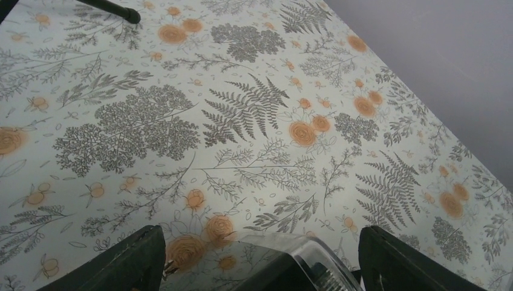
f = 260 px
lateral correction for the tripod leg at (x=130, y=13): left
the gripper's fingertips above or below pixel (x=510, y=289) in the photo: above
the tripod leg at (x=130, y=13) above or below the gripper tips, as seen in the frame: above
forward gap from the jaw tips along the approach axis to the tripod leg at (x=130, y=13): 31.8 cm
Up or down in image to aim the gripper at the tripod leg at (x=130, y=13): up
